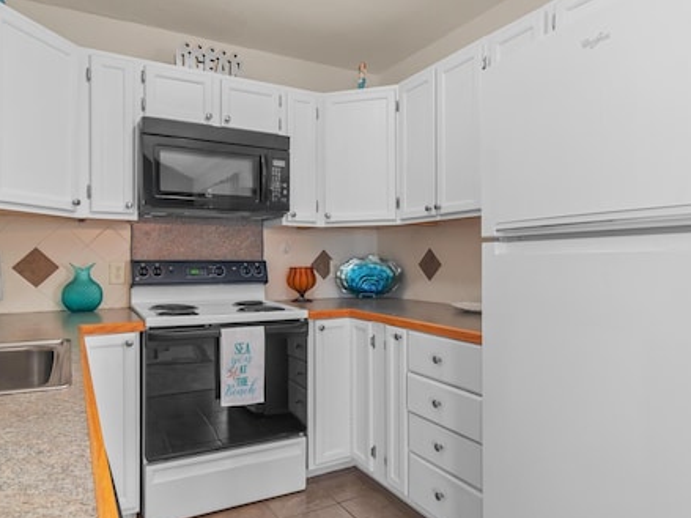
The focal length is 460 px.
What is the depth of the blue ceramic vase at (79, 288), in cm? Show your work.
Opposite edges: (81, 265), (81, 313)
Actual size ≈ 24.0 cm
Apparent size = 313 - 265 = 48 px
Depth = focal length · actual size / apparent size = 460 · 24.0 / 48 = 230.0 cm
